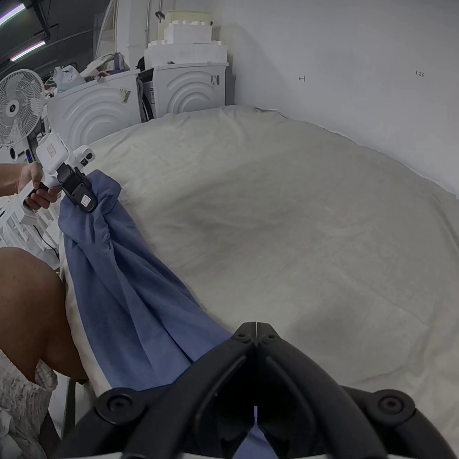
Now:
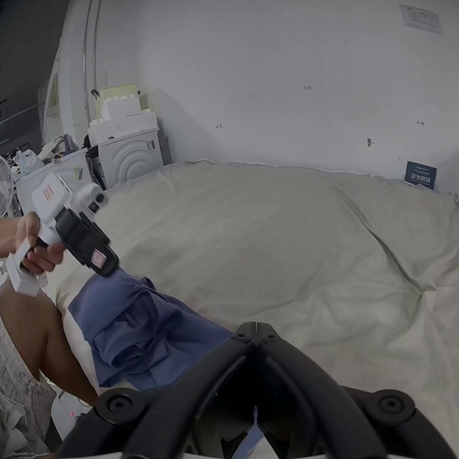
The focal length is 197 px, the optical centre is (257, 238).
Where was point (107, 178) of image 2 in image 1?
[157, 106]
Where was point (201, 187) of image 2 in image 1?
[277, 144]
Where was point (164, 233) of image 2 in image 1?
[231, 199]
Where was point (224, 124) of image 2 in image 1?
[309, 78]
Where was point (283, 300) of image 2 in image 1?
[395, 365]
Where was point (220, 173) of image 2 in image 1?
[298, 132]
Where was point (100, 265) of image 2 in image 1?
moved
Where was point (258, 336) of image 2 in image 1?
on the gripper
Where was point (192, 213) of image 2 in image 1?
[271, 179]
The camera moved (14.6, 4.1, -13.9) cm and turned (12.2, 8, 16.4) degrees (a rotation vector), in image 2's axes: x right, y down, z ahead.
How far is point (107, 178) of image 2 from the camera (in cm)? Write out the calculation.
Same point in image 1: (157, 106)
Lens distortion: too large to triangulate
Estimated depth: about 110.2 cm
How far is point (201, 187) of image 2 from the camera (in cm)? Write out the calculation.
Same point in image 1: (277, 144)
Lens distortion: too large to triangulate
Estimated depth: about 78.5 cm
